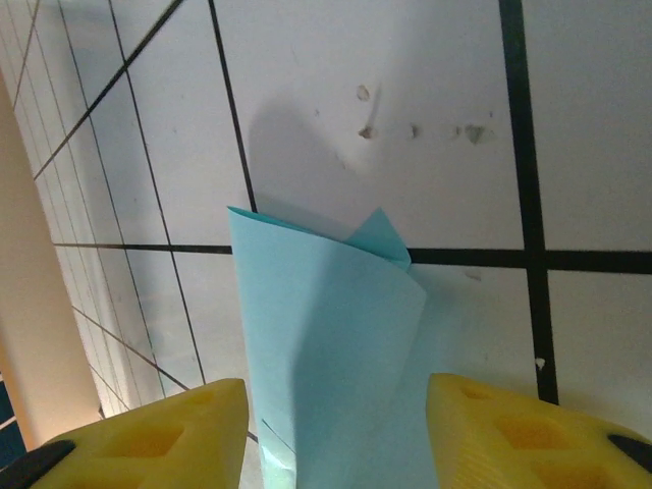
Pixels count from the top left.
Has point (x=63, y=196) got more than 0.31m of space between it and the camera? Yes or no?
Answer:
yes
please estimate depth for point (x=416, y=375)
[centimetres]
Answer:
11.0
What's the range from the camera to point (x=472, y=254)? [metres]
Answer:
0.088
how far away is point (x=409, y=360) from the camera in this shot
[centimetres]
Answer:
11.0
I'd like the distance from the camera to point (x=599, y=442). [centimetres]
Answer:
6.0
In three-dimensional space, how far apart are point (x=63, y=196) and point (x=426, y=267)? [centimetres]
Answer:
47.5
